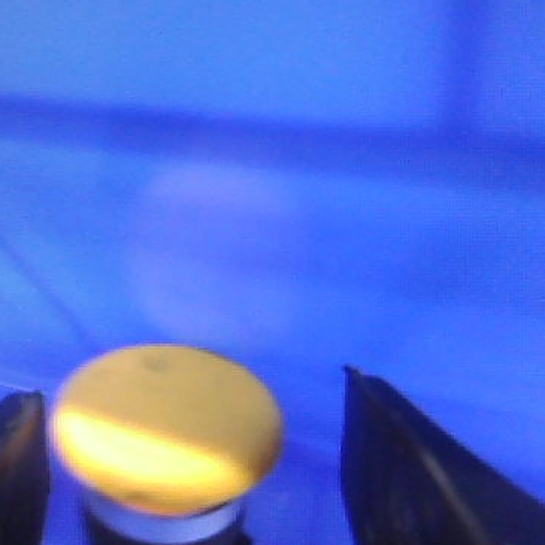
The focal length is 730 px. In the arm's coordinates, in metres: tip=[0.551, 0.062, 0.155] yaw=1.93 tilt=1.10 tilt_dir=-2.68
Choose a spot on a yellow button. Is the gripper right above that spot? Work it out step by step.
Yellow button: pixel (169, 424)
Going straight down, the gripper lands at: (195, 442)
Error right in the picture ~ -0.004 m
Error up in the picture ~ 0.004 m
Picture right, in the arm's axes = (cos(yaw), sin(yaw)) = (cos(1.93), sin(1.93)) = (-0.352, 0.936)
Picture up, in the arm's axes = (-sin(yaw), cos(yaw)) = (-0.936, -0.352)
Move = error right * picture right + error up * picture up = -0.004 * (-0.352, 0.936) + 0.004 * (-0.936, -0.352) = (-0.002, -0.005) m
Target = tip + move = (0.551, 0.062) + (-0.002, -0.005) = (0.549, 0.057) m
Distance to move = sqrt((-0.002)**2 + (-0.005)**2) = 0.005 m
Lined up (within 0.02 m)? 0.005 < 0.02, so yes
